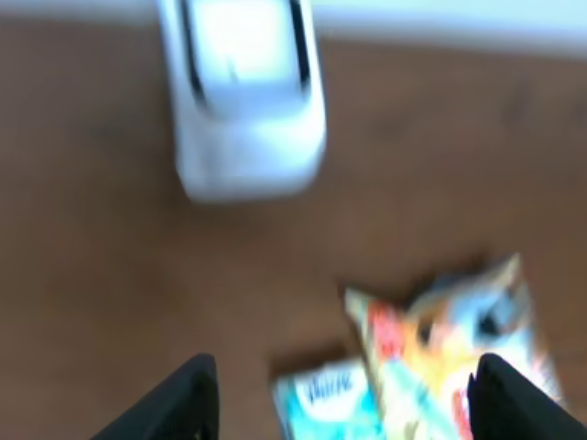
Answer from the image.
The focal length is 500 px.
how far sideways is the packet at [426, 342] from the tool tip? 48 mm to the right
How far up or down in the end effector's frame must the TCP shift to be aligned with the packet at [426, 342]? 118 mm down
